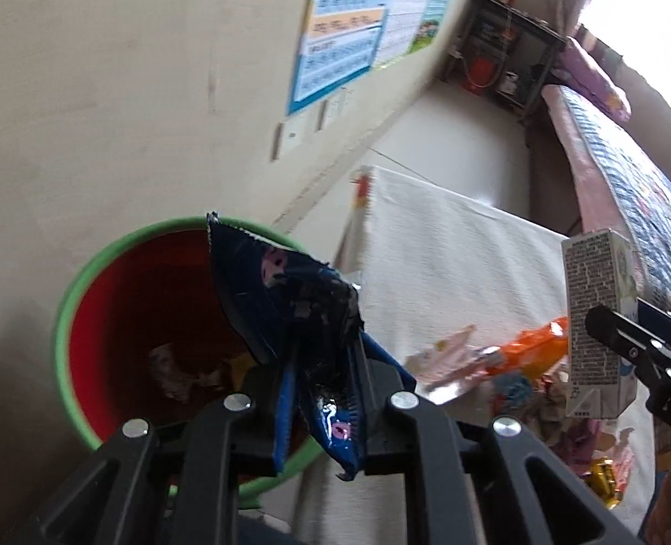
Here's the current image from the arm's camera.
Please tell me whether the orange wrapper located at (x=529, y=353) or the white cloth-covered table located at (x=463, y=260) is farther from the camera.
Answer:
the white cloth-covered table
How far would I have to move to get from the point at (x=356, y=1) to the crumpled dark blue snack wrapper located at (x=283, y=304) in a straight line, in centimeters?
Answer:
approx. 66.2 centimeters
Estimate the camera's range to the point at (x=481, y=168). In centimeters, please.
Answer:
approx. 139.9 centimeters
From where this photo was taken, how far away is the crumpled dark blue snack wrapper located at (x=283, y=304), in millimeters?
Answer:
approx. 106 millimeters
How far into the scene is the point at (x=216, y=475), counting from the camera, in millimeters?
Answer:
approx. 53 millimeters
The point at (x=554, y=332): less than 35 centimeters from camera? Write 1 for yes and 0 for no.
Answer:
1
